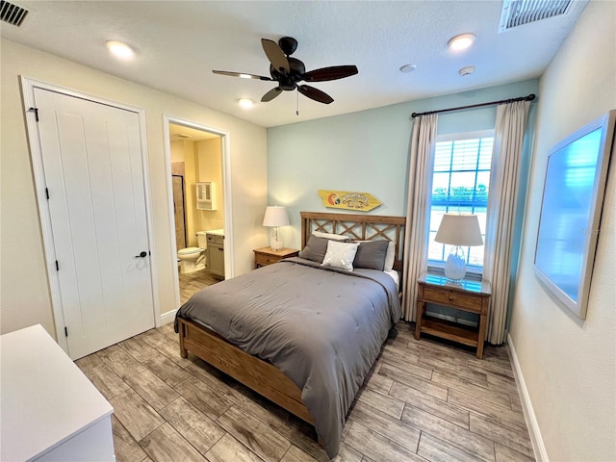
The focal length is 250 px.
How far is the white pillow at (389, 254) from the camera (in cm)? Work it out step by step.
Edges: (392, 241), (387, 271)
Physical span ≈ 39.6 cm
Span in the image = sqrt((392 - 387)^2 + (271 - 241)^2) = 30 px
Distance = focal length * physical span / span in the image = 250 * 39.6 / 30 = 330.0 cm
